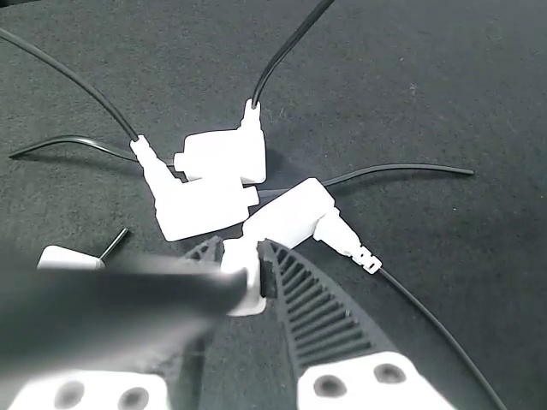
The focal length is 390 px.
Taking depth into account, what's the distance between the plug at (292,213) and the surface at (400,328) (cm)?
7.9cm
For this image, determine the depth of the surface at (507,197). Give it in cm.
22.2cm
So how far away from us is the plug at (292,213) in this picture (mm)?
200mm
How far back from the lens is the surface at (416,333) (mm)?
195mm
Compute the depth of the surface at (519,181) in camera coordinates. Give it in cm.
22.5cm
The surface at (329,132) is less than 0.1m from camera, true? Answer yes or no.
no
